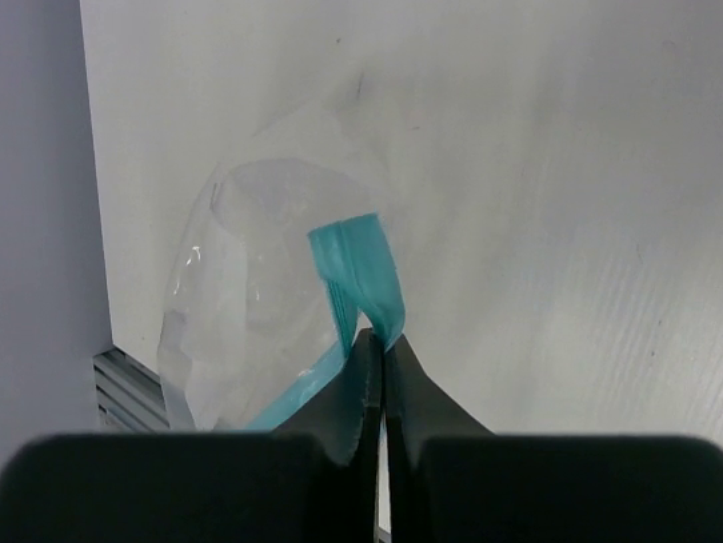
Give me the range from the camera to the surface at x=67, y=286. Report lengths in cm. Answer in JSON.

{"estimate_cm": 61.2}

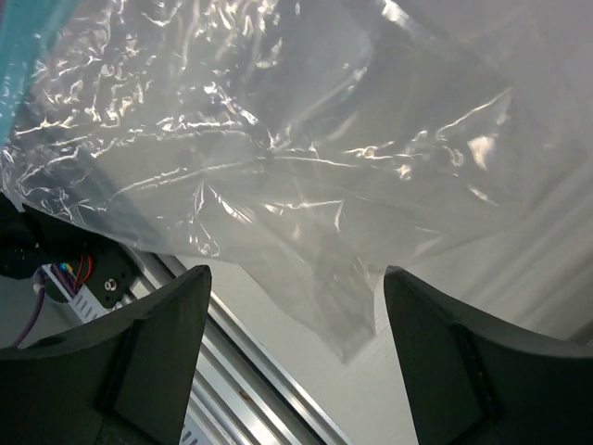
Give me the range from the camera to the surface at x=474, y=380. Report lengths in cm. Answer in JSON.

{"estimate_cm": 7.4}

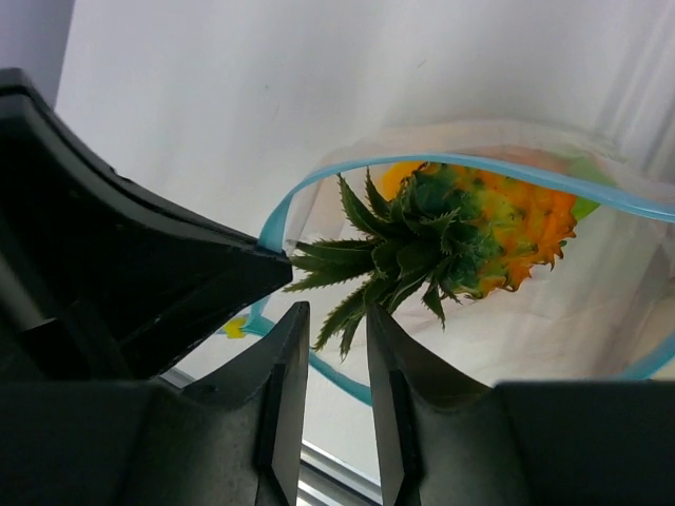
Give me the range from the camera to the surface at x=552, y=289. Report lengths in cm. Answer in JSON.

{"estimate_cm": 34.6}

